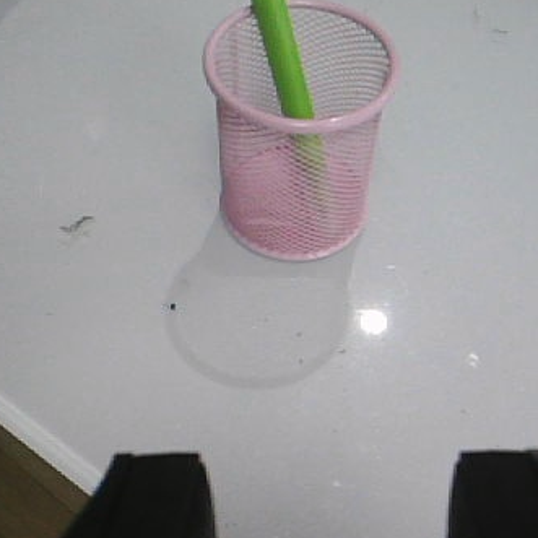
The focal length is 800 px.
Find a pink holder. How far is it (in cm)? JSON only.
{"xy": [296, 176], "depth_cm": 36.9}
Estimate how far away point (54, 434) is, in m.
0.359
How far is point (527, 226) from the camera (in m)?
0.441
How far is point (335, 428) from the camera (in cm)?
36.7
